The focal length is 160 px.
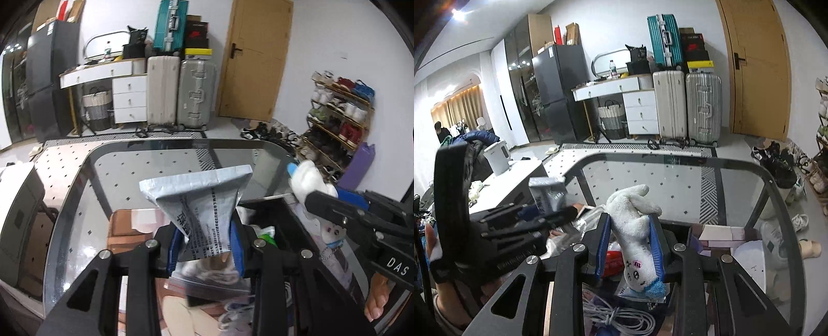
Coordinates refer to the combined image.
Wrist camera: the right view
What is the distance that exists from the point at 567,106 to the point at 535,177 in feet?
4.29

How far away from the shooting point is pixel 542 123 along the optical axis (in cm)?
218.1

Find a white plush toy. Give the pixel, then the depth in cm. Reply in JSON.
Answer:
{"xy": [634, 219], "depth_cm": 11.2}

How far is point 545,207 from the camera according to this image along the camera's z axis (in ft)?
0.52

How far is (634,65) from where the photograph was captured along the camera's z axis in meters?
1.31

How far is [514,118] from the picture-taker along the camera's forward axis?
227.5cm

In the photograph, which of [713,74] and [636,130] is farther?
[636,130]

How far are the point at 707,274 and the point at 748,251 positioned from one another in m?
0.24

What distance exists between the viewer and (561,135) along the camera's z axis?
2.09 m

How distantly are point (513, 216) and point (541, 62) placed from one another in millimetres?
2299

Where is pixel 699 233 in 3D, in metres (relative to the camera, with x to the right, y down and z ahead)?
(0.134, 0.101, 0.267)

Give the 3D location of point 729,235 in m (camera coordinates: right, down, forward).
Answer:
(0.191, 0.107, 0.244)

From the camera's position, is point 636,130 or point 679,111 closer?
point 679,111

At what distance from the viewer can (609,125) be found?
6.114 ft

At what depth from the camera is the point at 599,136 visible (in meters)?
2.15

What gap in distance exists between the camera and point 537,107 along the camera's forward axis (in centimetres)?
202.1

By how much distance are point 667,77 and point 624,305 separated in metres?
1.59

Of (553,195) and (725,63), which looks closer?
(553,195)
